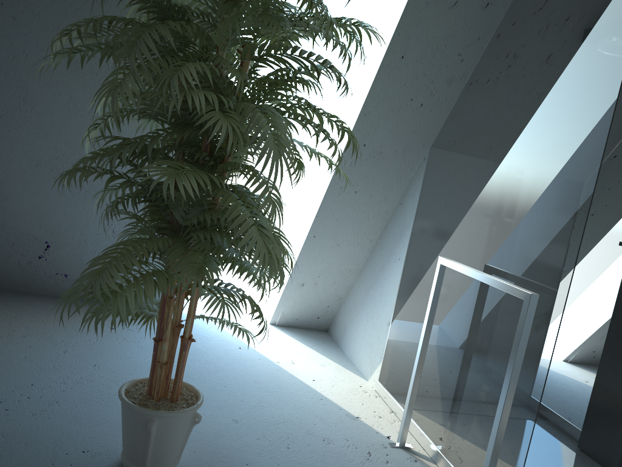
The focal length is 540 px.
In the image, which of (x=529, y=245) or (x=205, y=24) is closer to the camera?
(x=205, y=24)

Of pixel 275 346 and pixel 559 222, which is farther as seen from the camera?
pixel 275 346

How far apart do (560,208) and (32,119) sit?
2346 mm

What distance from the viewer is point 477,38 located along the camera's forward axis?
2.45 metres

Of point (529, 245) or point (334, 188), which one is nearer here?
point (529, 245)

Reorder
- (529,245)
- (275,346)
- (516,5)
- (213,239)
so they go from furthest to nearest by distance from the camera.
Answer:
(275,346) → (516,5) → (529,245) → (213,239)

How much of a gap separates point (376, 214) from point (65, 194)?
5.69 feet

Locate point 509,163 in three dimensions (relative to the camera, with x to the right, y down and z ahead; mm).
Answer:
(793, -280, 2153)

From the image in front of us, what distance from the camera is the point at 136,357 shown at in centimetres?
277

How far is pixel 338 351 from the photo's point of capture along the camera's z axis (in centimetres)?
356

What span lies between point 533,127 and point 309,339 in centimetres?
218

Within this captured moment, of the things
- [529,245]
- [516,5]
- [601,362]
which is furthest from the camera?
[601,362]

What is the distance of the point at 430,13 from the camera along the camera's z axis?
7.72 feet

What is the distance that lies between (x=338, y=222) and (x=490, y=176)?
1.12m

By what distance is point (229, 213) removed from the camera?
1443 millimetres

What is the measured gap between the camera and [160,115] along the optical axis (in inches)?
65.4

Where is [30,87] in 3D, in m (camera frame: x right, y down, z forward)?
(-1.28, -0.67, 2.46)

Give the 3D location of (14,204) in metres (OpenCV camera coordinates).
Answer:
(-1.61, -0.16, 2.93)

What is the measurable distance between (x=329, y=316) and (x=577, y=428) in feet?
5.50

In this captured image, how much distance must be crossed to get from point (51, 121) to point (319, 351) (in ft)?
6.71

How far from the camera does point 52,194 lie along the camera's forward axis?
2.90 metres

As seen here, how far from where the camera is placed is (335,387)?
9.59ft

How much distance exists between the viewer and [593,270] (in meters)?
2.95
